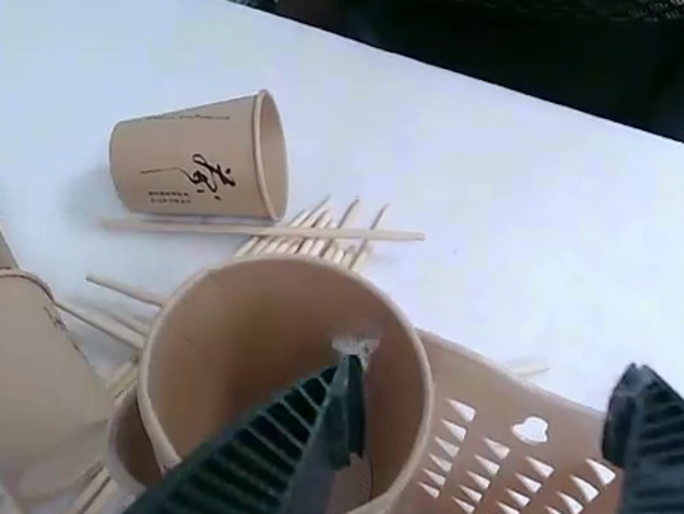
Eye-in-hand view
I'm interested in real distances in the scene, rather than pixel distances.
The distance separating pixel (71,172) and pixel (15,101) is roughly 0.08 m.
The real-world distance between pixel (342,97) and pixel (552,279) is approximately 0.18 m.
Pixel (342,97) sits 0.46 m from the camera.
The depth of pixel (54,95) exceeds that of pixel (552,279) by 0.10 m.
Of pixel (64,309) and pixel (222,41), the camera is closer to pixel (64,309).
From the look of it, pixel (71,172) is 0.45 m from the camera.
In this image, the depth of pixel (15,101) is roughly 0.48 m.
